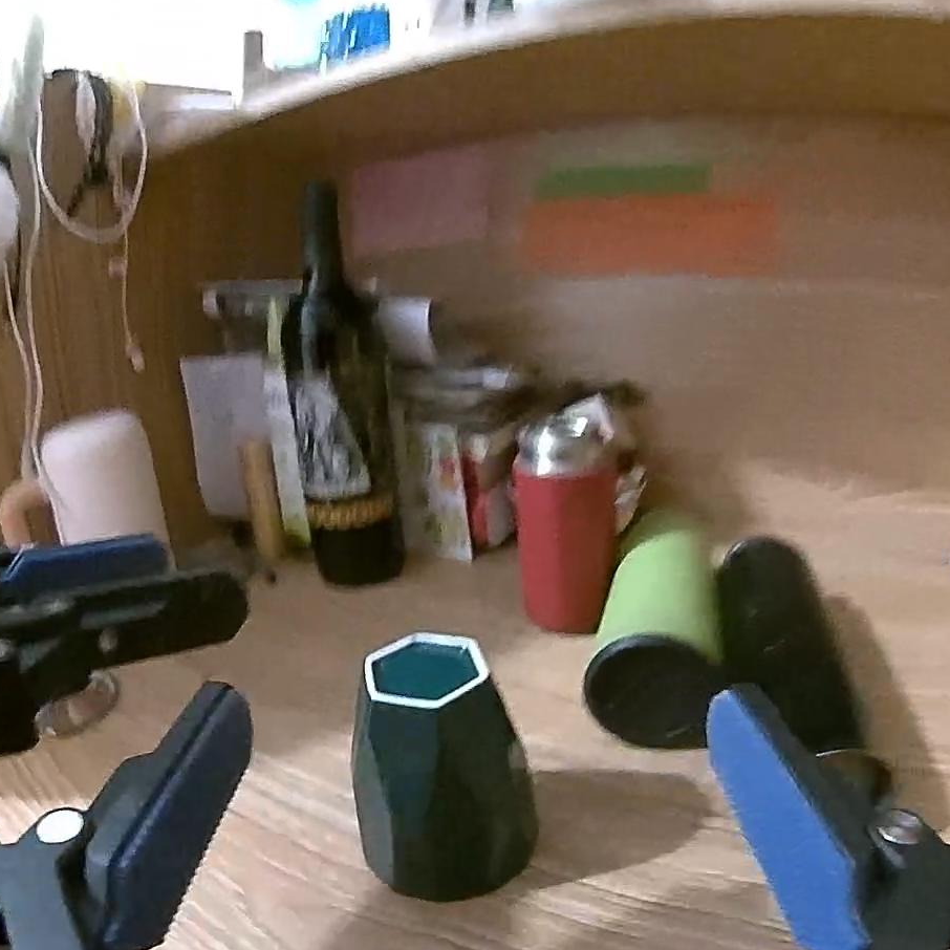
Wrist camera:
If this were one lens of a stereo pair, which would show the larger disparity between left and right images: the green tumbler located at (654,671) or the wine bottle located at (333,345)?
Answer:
The green tumbler.
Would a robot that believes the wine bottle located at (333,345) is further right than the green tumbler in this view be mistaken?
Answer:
Yes.
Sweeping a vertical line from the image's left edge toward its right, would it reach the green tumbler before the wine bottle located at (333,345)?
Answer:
No.
